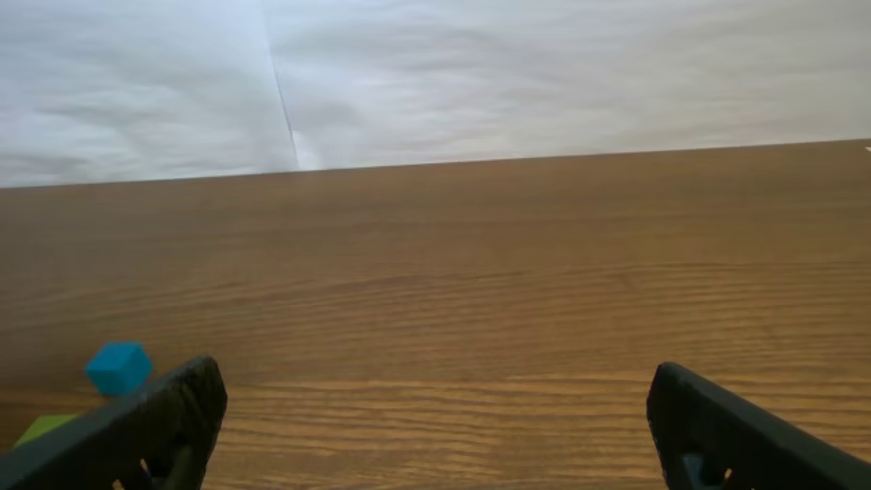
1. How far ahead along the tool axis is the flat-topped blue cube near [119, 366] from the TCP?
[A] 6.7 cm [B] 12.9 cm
[B] 12.9 cm
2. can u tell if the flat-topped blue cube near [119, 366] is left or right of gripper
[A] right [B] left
[B] left
